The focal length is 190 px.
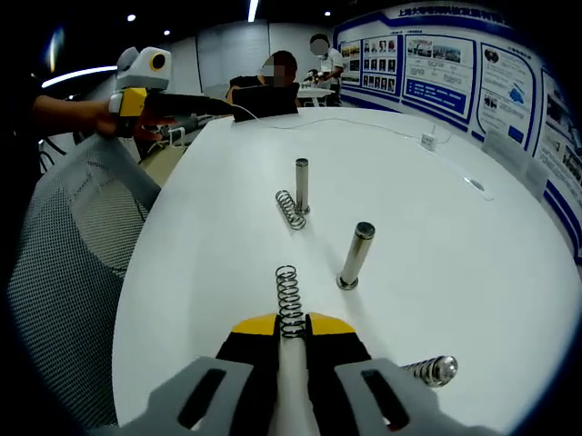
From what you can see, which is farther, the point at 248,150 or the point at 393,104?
the point at 393,104

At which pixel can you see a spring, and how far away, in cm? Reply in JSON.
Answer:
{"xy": [290, 292], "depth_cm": 13.5}

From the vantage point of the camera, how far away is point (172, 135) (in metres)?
1.74

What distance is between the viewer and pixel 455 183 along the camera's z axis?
10.03 inches

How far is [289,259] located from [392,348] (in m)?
0.11

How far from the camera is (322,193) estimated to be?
0.23m

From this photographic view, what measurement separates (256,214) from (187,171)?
202 mm

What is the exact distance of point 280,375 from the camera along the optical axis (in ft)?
0.30

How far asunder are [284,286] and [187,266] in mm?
91

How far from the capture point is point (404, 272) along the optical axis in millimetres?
142

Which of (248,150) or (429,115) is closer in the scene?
(248,150)

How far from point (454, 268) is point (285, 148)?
0.33 m

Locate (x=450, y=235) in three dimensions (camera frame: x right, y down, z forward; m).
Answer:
(0.182, 0.012, 0.168)

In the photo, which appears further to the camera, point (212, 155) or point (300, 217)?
point (212, 155)

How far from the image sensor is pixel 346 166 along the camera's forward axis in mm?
280

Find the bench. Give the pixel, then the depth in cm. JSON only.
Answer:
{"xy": [409, 218], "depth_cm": 19.1}

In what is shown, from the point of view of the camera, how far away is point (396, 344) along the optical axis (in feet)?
0.33

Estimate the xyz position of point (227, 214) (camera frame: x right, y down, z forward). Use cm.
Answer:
(-7.4, -1.2, 20.4)

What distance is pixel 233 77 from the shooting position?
3.22 m
